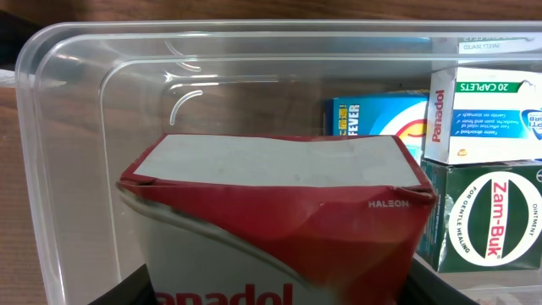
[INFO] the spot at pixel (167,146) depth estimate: 3 in.
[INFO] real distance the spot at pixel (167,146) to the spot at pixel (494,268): 8 in.
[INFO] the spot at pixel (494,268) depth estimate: 6 in.
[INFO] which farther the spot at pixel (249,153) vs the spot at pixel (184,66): The spot at pixel (184,66).
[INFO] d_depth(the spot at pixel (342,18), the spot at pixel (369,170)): 5 in.
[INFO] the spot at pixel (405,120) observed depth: 7 in.
